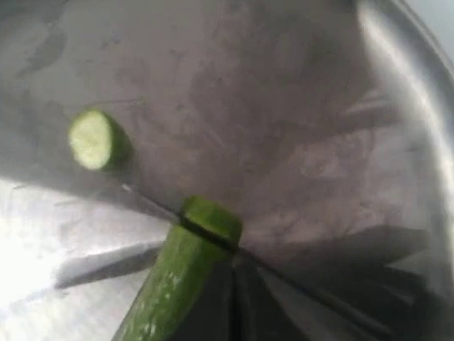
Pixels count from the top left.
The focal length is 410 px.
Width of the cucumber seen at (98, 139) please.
around 2.1 centimeters
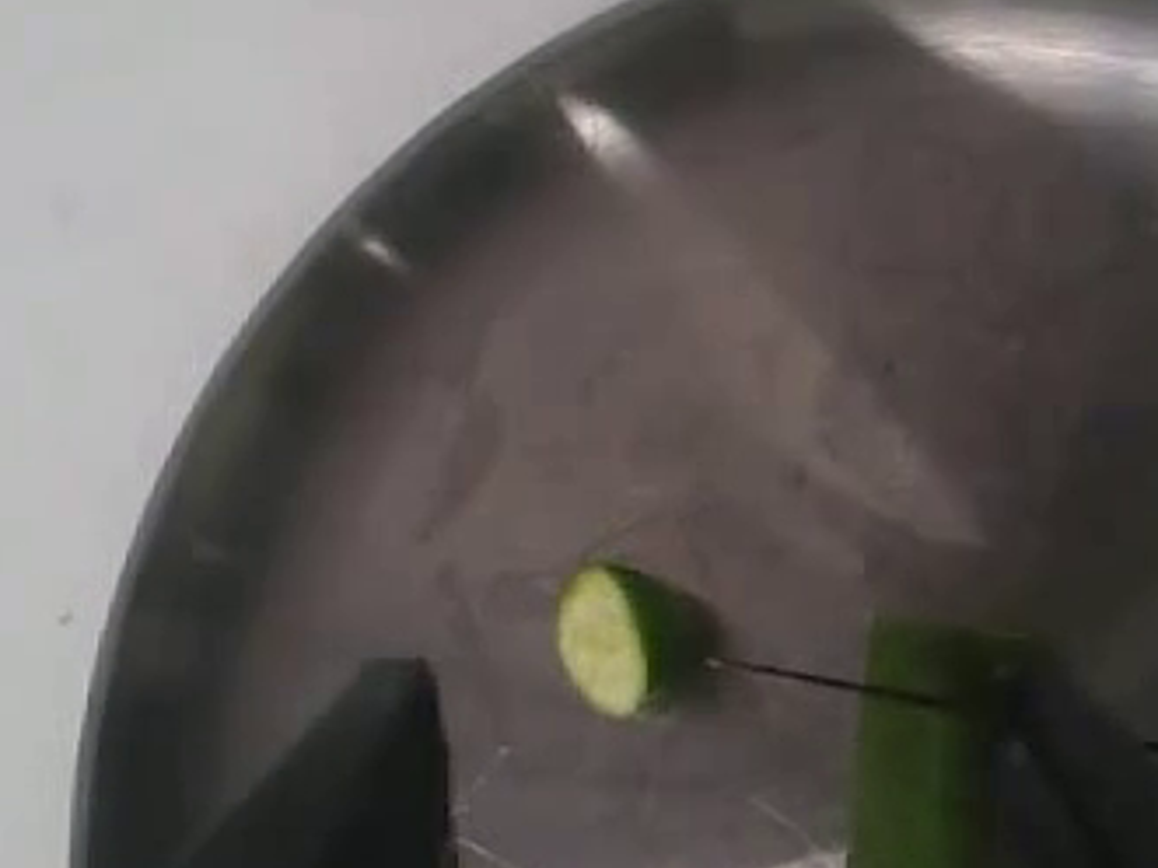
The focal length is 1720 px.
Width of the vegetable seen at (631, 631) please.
around 2.2 centimeters
